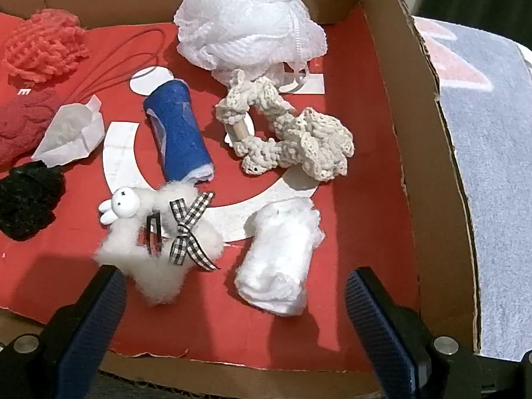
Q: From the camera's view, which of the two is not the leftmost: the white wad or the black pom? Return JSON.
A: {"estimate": "the white wad"}
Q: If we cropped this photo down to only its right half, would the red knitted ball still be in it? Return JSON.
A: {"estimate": "no"}
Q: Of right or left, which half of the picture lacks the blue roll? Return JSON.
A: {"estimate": "right"}
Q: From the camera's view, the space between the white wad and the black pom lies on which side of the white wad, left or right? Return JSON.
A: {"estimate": "left"}
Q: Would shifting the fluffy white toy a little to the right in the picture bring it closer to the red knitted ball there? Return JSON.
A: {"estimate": "no"}
